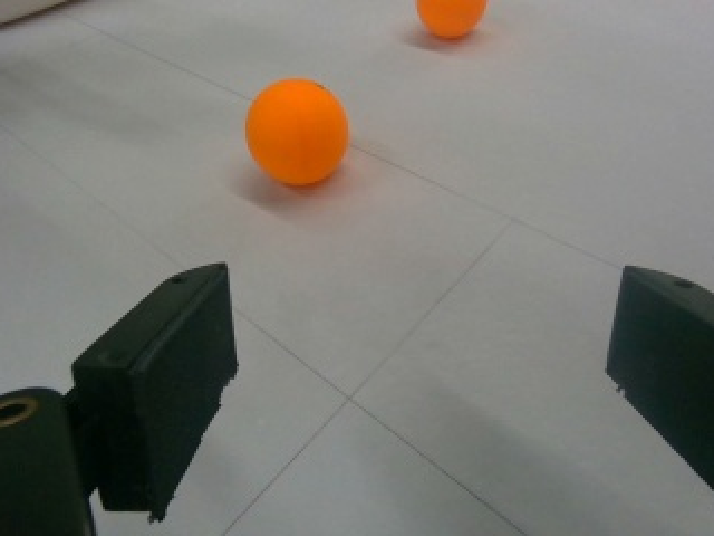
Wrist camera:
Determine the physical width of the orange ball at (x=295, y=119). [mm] 37 millimeters.
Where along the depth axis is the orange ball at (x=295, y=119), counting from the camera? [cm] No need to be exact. 17 centimeters.
